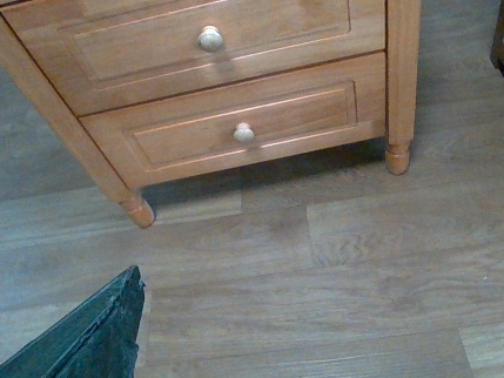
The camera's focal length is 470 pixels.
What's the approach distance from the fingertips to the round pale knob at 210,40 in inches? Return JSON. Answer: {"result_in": 15.6}
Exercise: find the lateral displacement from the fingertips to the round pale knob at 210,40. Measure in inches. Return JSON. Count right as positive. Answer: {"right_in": -3.4}
